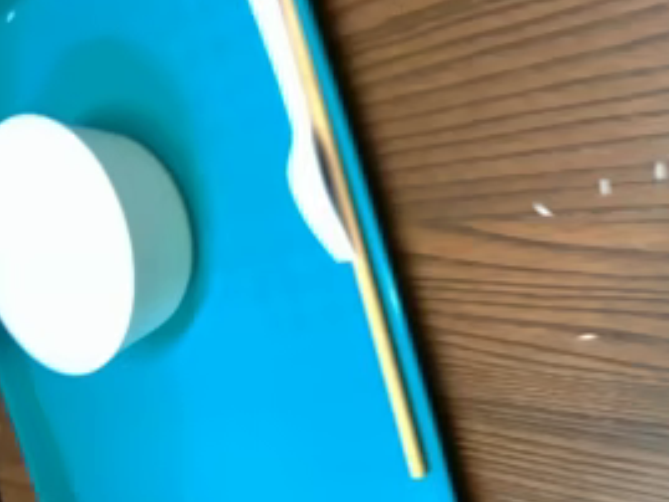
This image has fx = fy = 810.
**depth check: point (115, 485) vs point (46, 249), which is farther**
point (115, 485)

**Is it point (202, 431) or point (625, 6) that's farther from the camera?**
point (202, 431)

**What's the distance from my viewpoint to point (642, 45) in cm? Leave out the unit.**
25.4

**Would point (376, 341) be more than 18 cm from the camera in this shot? (yes/no)**
Yes

**Checking: how far is point (411, 408) from my camera right now in cm? Leave out the unit.**
33.2

